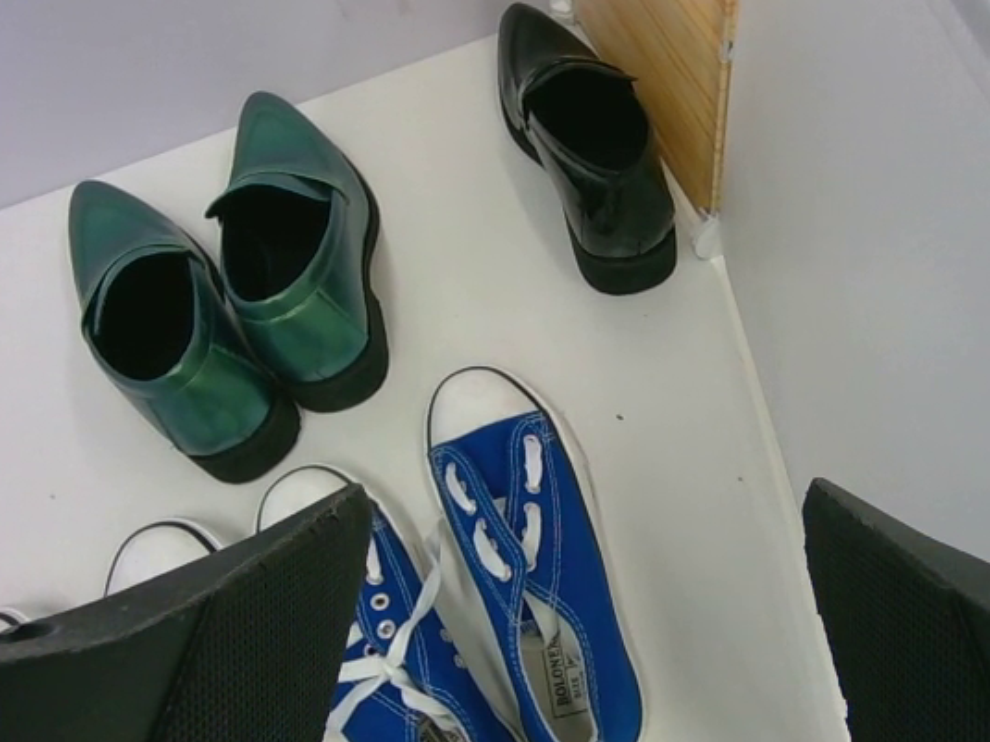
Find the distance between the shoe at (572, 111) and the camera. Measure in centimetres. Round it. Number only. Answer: 51
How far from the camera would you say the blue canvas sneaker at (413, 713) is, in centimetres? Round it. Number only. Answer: 36
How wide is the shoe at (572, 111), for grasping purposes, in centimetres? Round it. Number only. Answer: 8
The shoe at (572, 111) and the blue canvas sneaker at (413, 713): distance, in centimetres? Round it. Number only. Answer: 40
